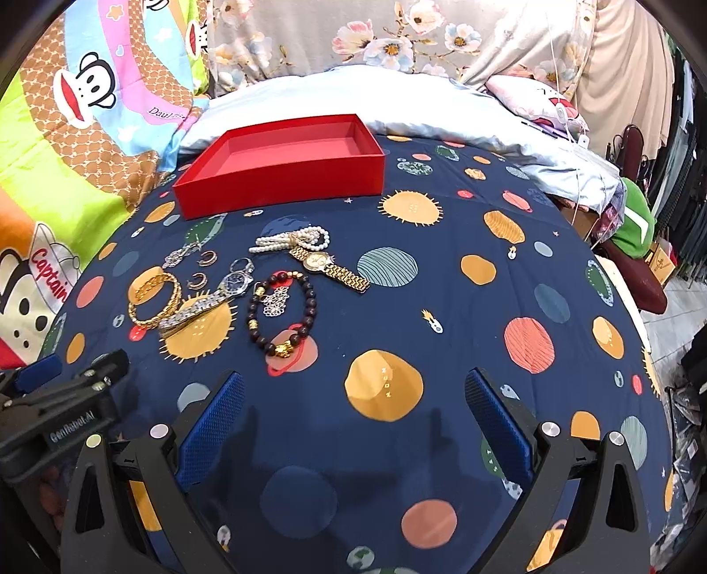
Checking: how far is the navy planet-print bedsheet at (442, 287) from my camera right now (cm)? About 20.7 cm from the camera.
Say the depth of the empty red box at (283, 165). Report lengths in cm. Roughly 24.8 cm.
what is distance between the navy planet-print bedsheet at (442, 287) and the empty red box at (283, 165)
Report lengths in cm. ~19.3 cm
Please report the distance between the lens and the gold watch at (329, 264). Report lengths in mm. It's 218 mm away.
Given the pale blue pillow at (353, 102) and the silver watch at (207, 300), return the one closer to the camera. The silver watch is closer to the camera.
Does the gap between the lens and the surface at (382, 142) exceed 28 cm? yes
